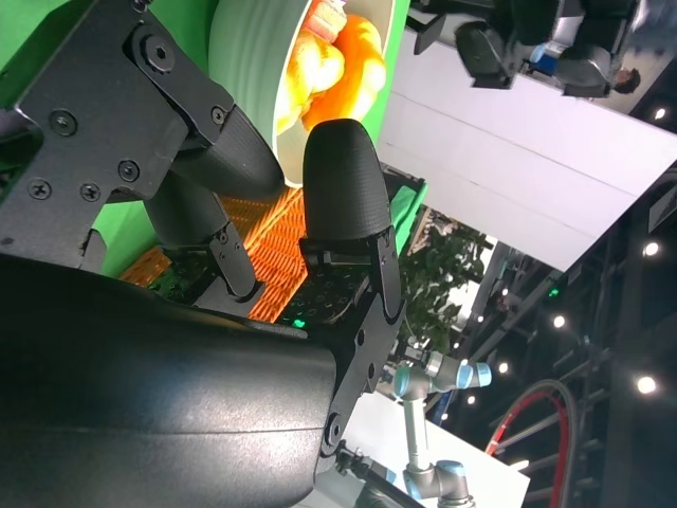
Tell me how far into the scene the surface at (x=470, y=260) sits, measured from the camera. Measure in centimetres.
478.8 cm
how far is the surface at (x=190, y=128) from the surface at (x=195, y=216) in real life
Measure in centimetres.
4.9 cm
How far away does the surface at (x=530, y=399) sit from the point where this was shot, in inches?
199.6 in
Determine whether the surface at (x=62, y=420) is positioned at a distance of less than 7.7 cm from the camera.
yes
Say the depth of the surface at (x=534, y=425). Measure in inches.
191.0 in
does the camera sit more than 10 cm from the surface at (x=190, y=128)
no
